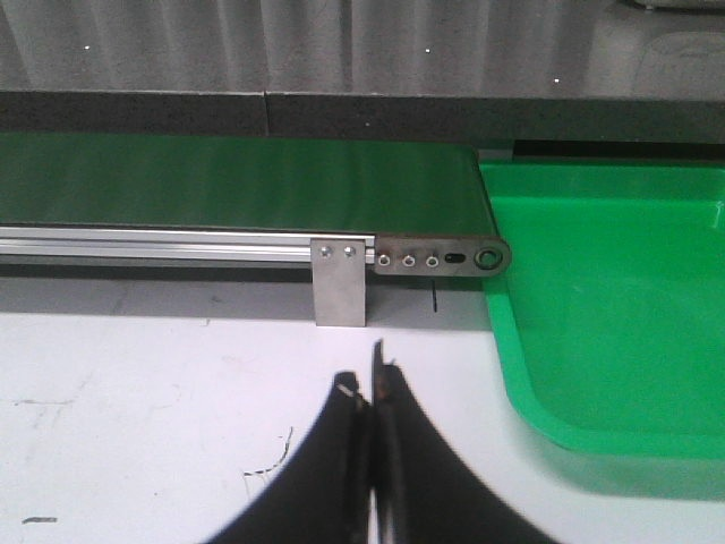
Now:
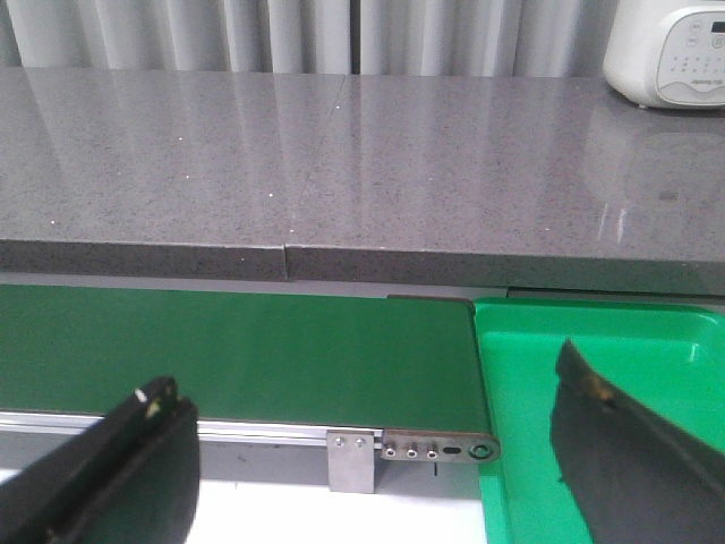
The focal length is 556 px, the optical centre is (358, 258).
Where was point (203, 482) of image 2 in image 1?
[170, 318]
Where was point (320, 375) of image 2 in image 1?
[303, 196]
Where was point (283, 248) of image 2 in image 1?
[263, 95]
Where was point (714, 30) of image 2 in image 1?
out of view
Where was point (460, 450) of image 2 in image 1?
[465, 258]
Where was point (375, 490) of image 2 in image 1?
[367, 322]
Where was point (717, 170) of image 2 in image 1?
out of view
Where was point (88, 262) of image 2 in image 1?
[46, 115]
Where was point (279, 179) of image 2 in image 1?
[261, 51]
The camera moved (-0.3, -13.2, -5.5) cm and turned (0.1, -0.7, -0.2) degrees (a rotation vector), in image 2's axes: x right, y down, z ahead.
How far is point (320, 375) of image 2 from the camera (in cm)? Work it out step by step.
In image 1: (303, 196)
Lens distortion: small
Without the rotation = (303, 196) rotated by (-0.1, 0.7, 0.2) degrees = (310, 197)
Shift in y = 197 - 375 = -178 px
Pixels from centre = 197 - 258 = -61 px
Depth = (focal length * move down - pixels from centre * move ahead) / shift = (556 * (-13.2) - (-61) * (-5.5)) / (-178) = (-7339.2 - 335.5) / (-178) = -7674.7 / (-178) = 43.1 cm
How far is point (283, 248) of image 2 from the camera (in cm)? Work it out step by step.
In image 1: (263, 95)
Lens distortion: small
Without the rotation = (263, 95) rotated by (-0.1, 0.7, 0.2) degrees = (271, 96)
Shift in y = 96 - 248 = -152 px
Pixels from centre = 96 - 258 = -162 px
Depth = (focal length * move down - pixels from centre * move ahead) / shift = (556 * (-13.2) - (-162) * (-5.5)) / (-152) = (-7339.2 - 891) / (-152) = -8230.2 / (-152) = 54.1 cm
